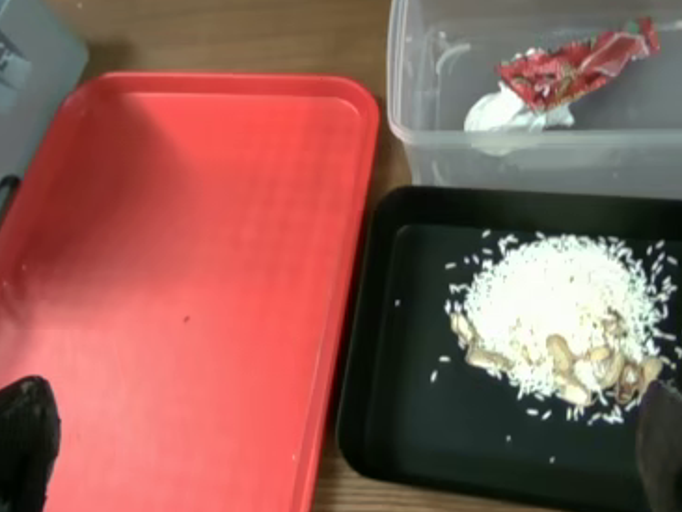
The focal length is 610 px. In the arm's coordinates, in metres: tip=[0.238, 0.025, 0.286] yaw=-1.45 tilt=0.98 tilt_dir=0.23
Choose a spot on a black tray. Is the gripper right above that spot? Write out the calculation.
Black tray: pixel (446, 432)
Spot straight below the gripper: (429, 510)
Error right in the image ≈ 0.013 m
Error up in the image ≈ 0.042 m
Image right, in the arm's axes = (cos(yaw), sin(yaw)) = (cos(-1.45), sin(-1.45)) = (0.121, -0.993)
Image up, in the arm's axes = (-sin(yaw), cos(yaw)) = (0.993, 0.121)
Move = error right · image right + error up · image up = 0.013 · (0.121, -0.993) + 0.042 · (0.993, 0.121) = (0.043, -0.008) m
New position = tip + move = (0.238, 0.025) + (0.043, -0.008) = (0.281, 0.017) m
Distance to move = √(0.043² + (-0.008)²) = 0.044 m
Lined up (within 0.02 m)? 0.044 ≥ 0.02, so no
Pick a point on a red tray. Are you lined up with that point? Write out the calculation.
Red tray: pixel (159, 293)
Spot straight below the gripper: (429, 510)
Error right in the image ≈ -0.190 m
Error up in the image ≈ 0.144 m
Image right, in the arm's axes = (cos(yaw), sin(yaw)) = (cos(-1.45), sin(-1.45)) = (0.121, -0.993)
Image up, in the arm's axes = (-sin(yaw), cos(yaw)) = (0.993, 0.121)
Move = error right · image right + error up · image up = -0.190 · (0.121, -0.993) + 0.144 · (0.993, 0.121) = (0.120, 0.206) m
New position = tip + move = (0.238, 0.025) + (0.120, 0.206) = (0.358, 0.231) m
Distance to move = √(0.120² + 0.206²) = 0.238 m
Lined up (within 0.02 m)? 0.238 ≥ 0.02, so no
